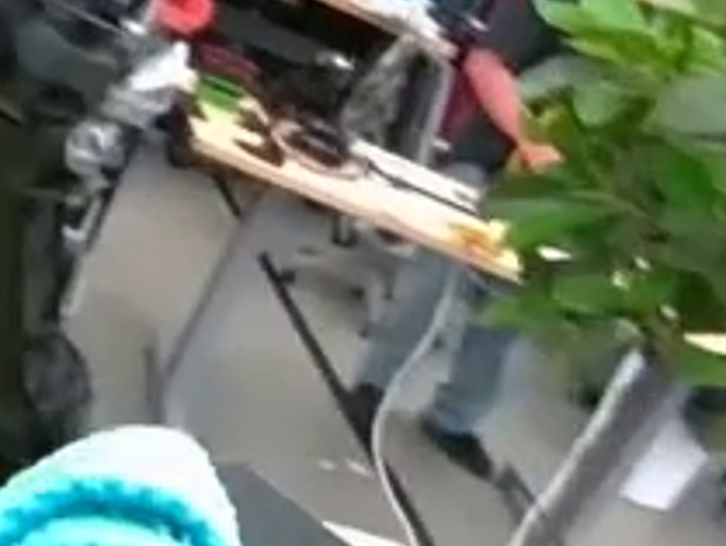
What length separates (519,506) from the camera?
323.1 centimetres

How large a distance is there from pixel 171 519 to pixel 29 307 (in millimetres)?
486

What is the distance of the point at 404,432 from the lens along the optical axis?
3343 millimetres

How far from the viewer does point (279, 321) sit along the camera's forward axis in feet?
12.043

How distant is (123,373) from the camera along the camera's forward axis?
278.9cm

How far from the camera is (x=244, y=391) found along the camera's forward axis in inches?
120.58

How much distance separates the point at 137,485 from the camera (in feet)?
0.258

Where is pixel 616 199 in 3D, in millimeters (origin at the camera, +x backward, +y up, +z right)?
(-496, 29, 98)

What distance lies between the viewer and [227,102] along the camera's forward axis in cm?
244.4

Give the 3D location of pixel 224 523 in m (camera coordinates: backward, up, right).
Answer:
(-0.082, -0.018, -0.010)

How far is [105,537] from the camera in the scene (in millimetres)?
76

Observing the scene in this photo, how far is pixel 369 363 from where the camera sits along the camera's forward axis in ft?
11.702

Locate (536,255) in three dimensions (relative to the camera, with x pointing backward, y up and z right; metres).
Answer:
(-0.523, 0.007, 0.071)
